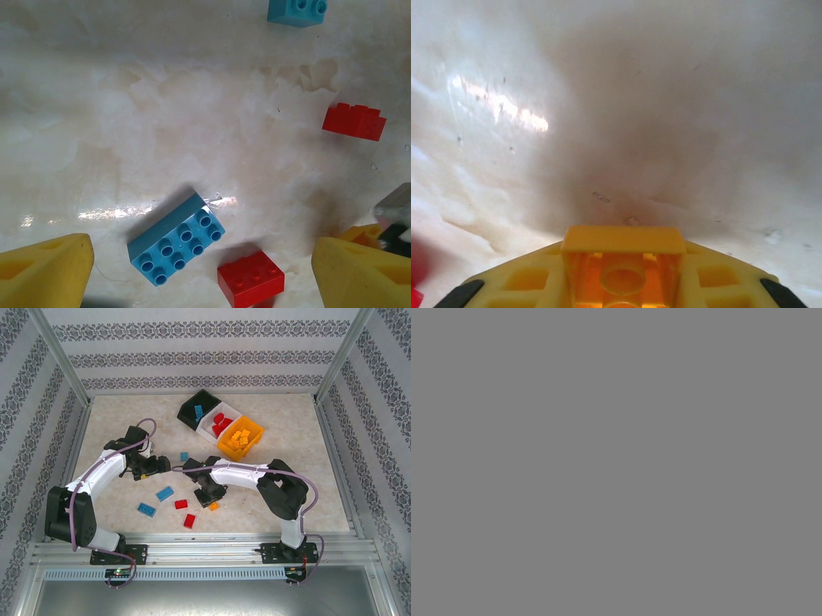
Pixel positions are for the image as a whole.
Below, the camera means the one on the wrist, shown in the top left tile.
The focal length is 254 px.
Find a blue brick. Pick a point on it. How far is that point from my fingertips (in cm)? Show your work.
Where the fingertips would meet: pixel (203, 248), depth ≈ 9.4 cm
Blue brick: pixel (177, 241), depth ≈ 17.5 cm
Forward = object depth − fingertip depth = 17.5 − 9.4 = 8.1 cm
Right of the fingertips ≈ -1.7 cm
Down from the fingertips ≈ 2.4 cm
Distance = √(forward² + right² + down²) = √(8.1² + (-1.7)² + 2.4²) = 8.6 cm
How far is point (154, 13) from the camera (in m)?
0.146
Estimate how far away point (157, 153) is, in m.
0.171
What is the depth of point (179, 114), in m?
0.169
